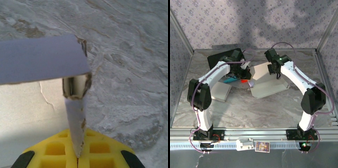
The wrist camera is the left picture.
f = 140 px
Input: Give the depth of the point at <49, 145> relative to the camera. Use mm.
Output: 70
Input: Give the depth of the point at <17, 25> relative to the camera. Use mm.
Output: 250
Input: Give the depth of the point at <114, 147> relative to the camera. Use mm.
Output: 67
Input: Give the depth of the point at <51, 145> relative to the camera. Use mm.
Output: 70
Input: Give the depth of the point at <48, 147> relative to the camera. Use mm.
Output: 69
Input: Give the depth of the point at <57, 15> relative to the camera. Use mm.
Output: 274
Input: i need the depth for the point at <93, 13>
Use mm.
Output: 297
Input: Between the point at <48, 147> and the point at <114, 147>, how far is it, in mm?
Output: 33
